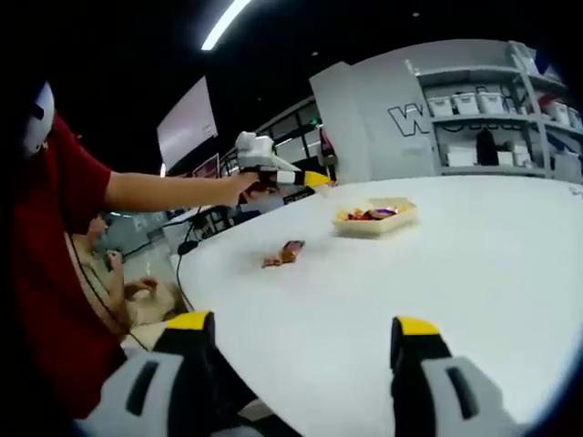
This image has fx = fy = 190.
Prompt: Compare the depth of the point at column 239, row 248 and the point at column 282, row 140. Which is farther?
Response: point at column 282, row 140

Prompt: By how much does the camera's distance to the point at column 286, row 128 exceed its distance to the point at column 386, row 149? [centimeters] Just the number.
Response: 242.4

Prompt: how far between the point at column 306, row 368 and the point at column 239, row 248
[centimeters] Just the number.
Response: 42.0

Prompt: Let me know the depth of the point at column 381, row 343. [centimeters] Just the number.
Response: 13.6

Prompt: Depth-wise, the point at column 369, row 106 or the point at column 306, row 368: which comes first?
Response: point at column 306, row 368

